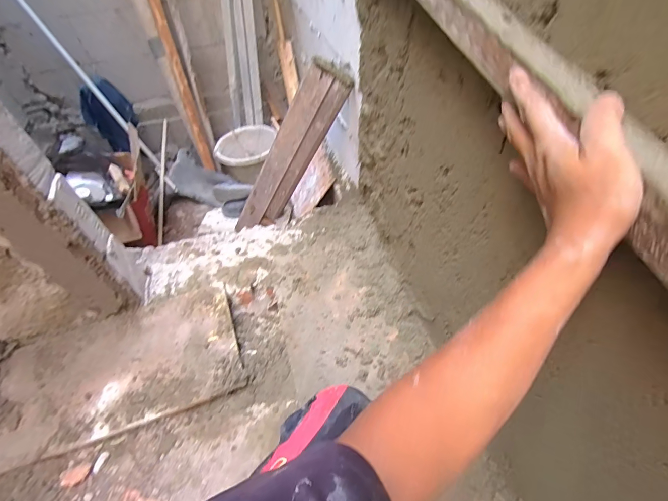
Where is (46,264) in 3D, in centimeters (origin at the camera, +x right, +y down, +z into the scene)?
(-65.5, 3.2, 81.0)

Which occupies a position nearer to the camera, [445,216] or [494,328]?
[494,328]

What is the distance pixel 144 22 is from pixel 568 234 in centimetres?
171.6

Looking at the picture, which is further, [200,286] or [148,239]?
[148,239]

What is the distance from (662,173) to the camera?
24.8 cm

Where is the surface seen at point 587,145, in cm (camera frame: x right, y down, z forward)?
(18.6, -7.7, 26.1)

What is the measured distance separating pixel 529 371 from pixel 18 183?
0.857m

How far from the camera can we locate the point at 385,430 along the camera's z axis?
0.932 feet

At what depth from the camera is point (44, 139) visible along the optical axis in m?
1.704

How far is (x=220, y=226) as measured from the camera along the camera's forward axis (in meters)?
1.472

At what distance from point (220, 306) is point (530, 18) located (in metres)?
0.906

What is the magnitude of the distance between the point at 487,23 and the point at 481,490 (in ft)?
2.427

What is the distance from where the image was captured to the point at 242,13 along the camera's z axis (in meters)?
1.405

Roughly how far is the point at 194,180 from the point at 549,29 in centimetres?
160.5

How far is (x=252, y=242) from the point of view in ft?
3.783

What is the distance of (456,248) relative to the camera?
0.611m

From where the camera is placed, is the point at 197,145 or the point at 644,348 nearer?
the point at 644,348

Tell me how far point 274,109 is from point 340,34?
2.942 feet

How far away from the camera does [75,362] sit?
911 millimetres

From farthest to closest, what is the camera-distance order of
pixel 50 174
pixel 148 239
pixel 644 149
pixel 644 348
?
pixel 148 239
pixel 50 174
pixel 644 348
pixel 644 149

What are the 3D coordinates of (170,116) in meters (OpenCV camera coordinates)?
(-0.851, -0.697, 1.847)

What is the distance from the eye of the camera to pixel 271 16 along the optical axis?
1.626 meters

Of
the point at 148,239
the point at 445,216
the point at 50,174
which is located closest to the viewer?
the point at 445,216
